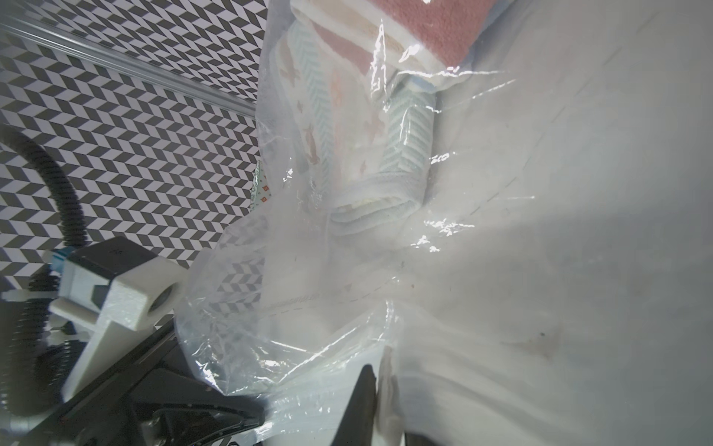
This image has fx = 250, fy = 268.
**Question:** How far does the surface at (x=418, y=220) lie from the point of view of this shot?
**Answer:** 138mm

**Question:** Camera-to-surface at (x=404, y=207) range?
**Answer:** 141mm

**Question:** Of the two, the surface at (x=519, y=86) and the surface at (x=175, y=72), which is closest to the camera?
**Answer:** the surface at (x=519, y=86)

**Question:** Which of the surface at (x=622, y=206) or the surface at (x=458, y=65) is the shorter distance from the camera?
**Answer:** the surface at (x=622, y=206)

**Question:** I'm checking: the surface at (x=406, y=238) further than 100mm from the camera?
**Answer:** yes

